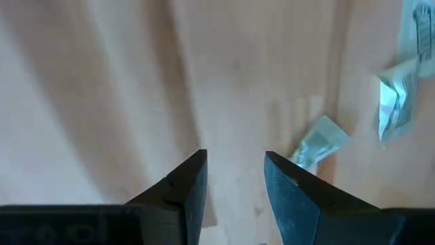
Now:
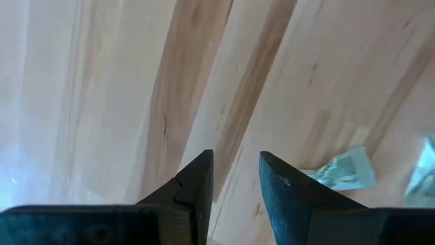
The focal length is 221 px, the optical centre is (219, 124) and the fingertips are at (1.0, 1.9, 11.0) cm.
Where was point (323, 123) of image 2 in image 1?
[276, 111]
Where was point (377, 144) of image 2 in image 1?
[336, 105]
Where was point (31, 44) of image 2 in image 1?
out of view
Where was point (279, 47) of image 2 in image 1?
[184, 66]
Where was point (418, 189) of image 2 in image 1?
[389, 124]
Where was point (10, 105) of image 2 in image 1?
out of view
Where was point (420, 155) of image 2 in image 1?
[380, 93]
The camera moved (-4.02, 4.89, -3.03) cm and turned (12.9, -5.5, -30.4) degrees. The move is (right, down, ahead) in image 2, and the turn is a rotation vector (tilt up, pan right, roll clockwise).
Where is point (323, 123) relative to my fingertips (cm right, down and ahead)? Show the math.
Same point in image 1: (276, 111)
Lens distortion: small
Without the rotation = (276, 111) rotated by (-12.9, 5.5, 30.4) degrees = (286, 198)
Parallax in y = 198 − 123 = 75 px
Pixels from centre = 198 − 124 = 74 px
Depth = (focal length × move down − pixels from centre × move ahead) ÷ parallax = (221 × 4.89 − 74 × (-3.03)) ÷ 75 = (1080.69 − (-224.22)) ÷ 75 = 1304.91 ÷ 75 = 17.4 cm
Right of the camera ≈ 8.3 cm
Down from the camera ≈ -0.1 cm
From the fingertips = (right, down, depth) − fingertips = (8.3, -0.1, 17.4) − (1.0, 1.9, 11.0) = (7.3, -2.0, 6.4) cm
If I closed now, would that point be between the fingertips? no
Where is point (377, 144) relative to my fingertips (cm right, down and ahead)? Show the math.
Same point in image 1: (336, 105)
Lens distortion: small
Without the rotation = (336, 105) rotated by (-12.9, 5.5, 30.4) degrees = (348, 227)
Parallax in y = 227 − 144 = 83 px
Pixels from centre = 227 − 124 = 103 px
Depth = (focal length × move down − pixels from centre × move ahead) ÷ parallax = (221 × 4.89 − 103 × (-3.03)) ÷ 83 = (1080.69 − (-312.09)) ÷ 83 = 1392.78 ÷ 83 = 16.8 cm
Right of the camera ≈ 12.2 cm
Down from the camera ≈ 1.6 cm
From the fingertips = (right, down, depth) − fingertips = (12.2, 1.6, 16.8) − (1.0, 1.9, 11.0) = (11.2, -0.3, 5.8) cm
If I closed now, would that point be between the fingertips? no
